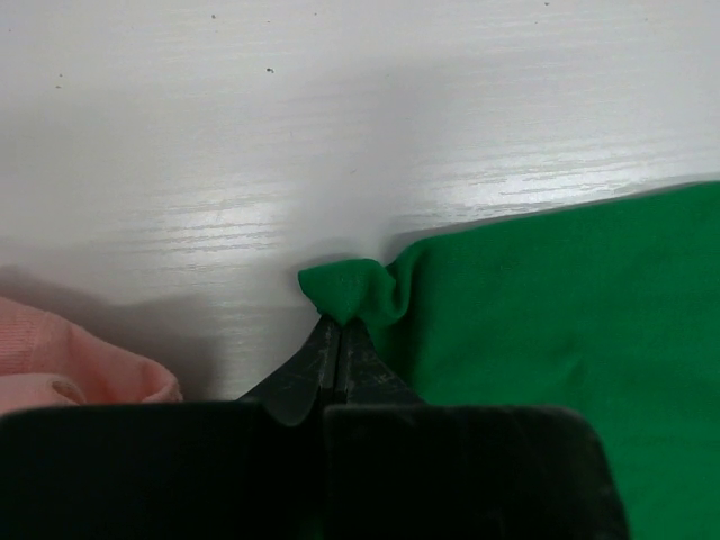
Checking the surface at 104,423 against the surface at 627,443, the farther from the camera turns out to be the surface at 627,443.
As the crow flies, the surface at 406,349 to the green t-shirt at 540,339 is 5 cm.
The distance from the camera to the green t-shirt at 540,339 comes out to 16 cm.
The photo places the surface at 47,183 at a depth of 14 cm.
